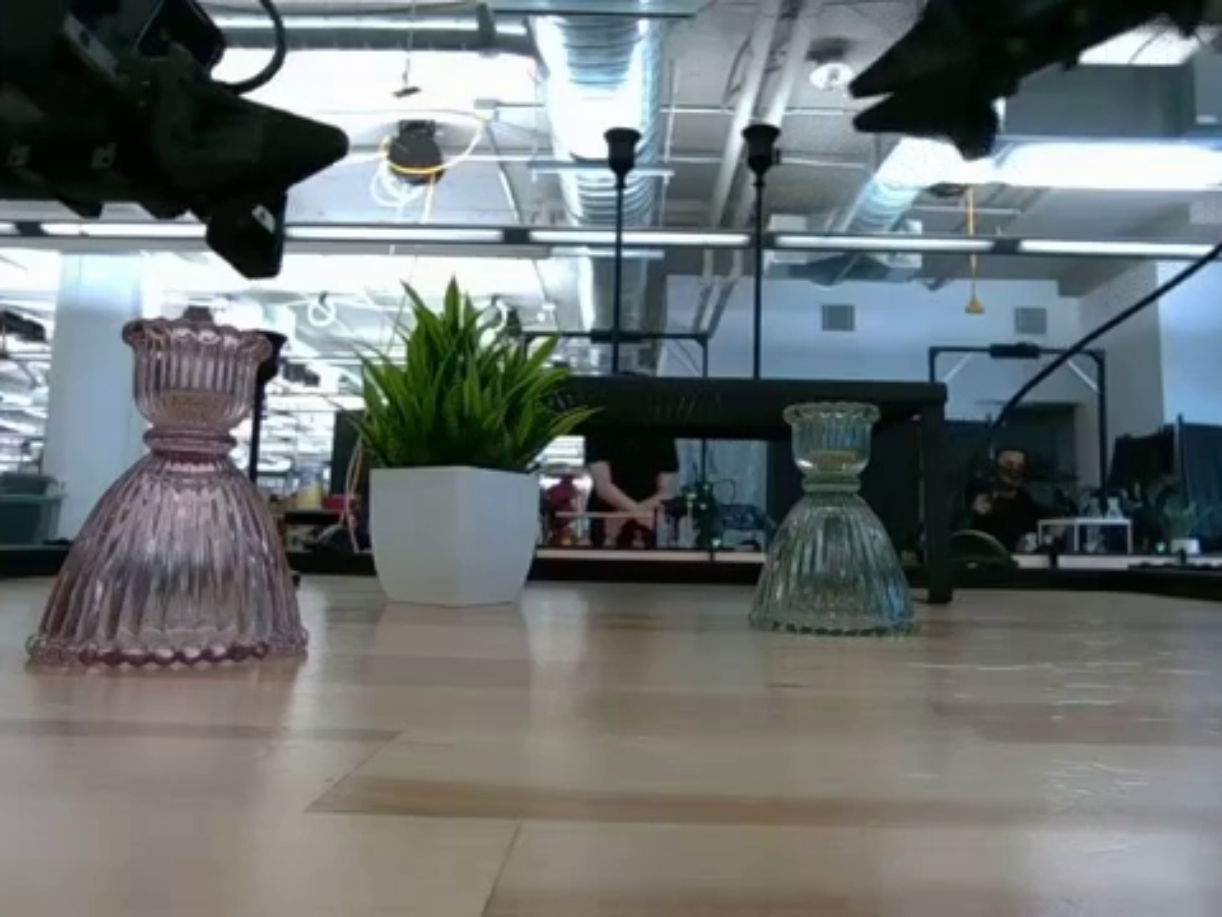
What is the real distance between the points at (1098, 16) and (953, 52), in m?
0.10
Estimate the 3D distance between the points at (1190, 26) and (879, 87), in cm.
19.2
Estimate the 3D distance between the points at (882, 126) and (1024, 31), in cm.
10.0
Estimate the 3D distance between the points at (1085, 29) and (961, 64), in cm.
8.3
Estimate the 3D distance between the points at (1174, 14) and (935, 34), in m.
0.15
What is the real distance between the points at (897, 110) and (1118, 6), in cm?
13.9
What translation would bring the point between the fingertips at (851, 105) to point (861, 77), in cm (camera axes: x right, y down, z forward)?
0.1, -0.9, -2.2
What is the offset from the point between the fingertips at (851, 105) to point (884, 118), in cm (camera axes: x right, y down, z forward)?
2.6, 0.5, 1.0
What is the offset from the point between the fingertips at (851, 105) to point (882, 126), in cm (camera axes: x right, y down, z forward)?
2.5, 0.9, 1.2
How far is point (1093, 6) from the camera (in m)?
0.52
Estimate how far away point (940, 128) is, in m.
0.59
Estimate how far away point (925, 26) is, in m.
0.53
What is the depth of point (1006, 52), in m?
0.53
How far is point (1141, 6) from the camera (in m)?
0.52
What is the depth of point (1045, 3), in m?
0.52
